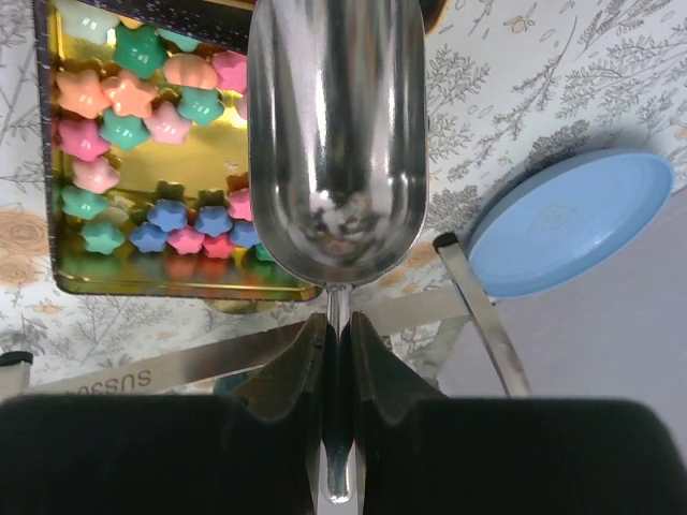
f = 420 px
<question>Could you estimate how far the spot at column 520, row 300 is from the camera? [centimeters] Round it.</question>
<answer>The camera is 54 centimeters from the spot at column 520, row 300.</answer>
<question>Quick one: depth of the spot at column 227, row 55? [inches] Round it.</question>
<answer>It's 8 inches away.</answer>
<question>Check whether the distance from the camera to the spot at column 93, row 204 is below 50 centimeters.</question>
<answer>yes</answer>
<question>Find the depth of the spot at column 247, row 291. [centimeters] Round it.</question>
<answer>I'd estimate 31 centimeters.</answer>
